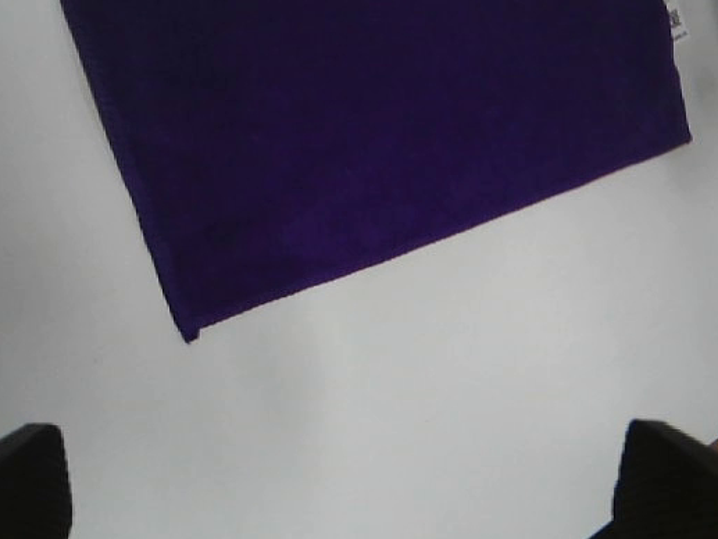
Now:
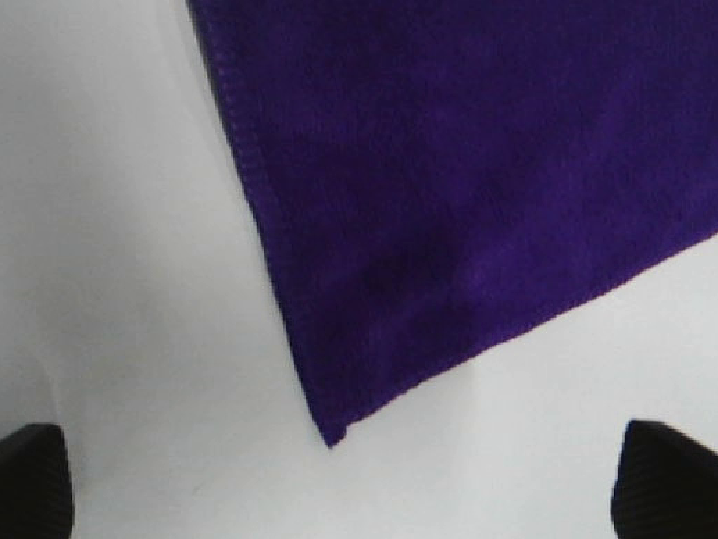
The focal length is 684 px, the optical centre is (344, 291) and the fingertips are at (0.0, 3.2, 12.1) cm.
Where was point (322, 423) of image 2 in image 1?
[182, 327]
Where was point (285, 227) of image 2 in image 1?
[150, 201]
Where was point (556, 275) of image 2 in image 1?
[350, 242]
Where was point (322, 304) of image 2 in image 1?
[177, 249]
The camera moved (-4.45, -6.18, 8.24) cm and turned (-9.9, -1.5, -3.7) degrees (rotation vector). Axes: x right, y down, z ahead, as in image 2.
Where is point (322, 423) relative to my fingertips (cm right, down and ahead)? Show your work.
In image 1: (182, 327)
Lens distortion: small
Without the rotation = (182, 327) rotated by (9.9, 1.5, 3.7) degrees = (202, 199)
Disparity in y = 199 - 423 = -224 px
Pixels from centre = 199 - 291 = -92 px
Depth = (focal length × move down - pixels from centre × move ahead) / disparity = (684 × (-6.18) - (-92) × 8.24) / (-224) = (-4227.12 - (-758.08)) / (-224) = -3469.04 / (-224) = 15.5 cm
Right of the camera = (x - centre x) × depth / focal length = (322 - 344) × 15.5 / 684 = -0.5 cm
Down from the camera = (y - centre y) × depth / focal length = (423 - 291) × 15.5 / 684 = 3.0 cm
From the fingertips = (right, down, depth) - fingertips = (-0.5, 3.0, 15.5) - (0.0, 3.2, 12.1) = (-0.5, -0.2, 3.4) cm
Between the fingers? no
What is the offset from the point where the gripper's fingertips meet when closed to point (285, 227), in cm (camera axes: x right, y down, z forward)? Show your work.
In image 1: (150, 201)
Lens distortion: small
Without the rotation = (150, 201) rotated by (9.9, 1.5, 3.7) degrees = (172, 65)
Disparity in y = 65 - 227 = -162 px
Pixels from centre = 65 - 291 = -226 px
Depth = (focal length × move down - pixels from centre × move ahead) / disparity = (684 × (-6.18) - (-226) × 8.24) / (-162) = (-4227.12 - (-1862.24)) / (-162) = -2364.88 / (-162) = 14.6 cm
Right of the camera = (x - centre x) × depth / focal length = (285 - 344) × 14.6 / 684 = -1.3 cm
Down from the camera = (y - centre y) × depth / focal length = (227 - 291) × 14.6 / 684 = -1.4 cm
From the fingertips = (right, down, depth) - fingertips = (-1.3, -1.4, 14.6) - (0.0, 3.2, 12.1) = (-1.3, -4.6, 2.5) cm
Between the fingers? no
